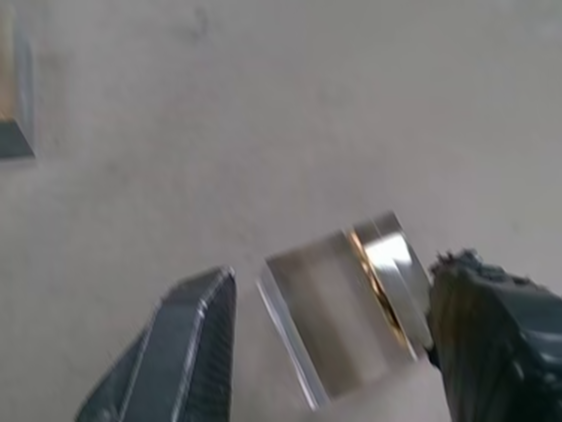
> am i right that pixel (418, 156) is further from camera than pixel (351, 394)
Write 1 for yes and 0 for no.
1
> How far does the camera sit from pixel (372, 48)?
Approximately 17.5 cm
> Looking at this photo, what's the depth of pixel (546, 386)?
Approximately 6.3 cm
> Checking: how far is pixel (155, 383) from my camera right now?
Approximately 6.7 cm
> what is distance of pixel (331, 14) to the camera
Approximately 17.9 cm
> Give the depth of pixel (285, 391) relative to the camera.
Approximately 12.6 cm
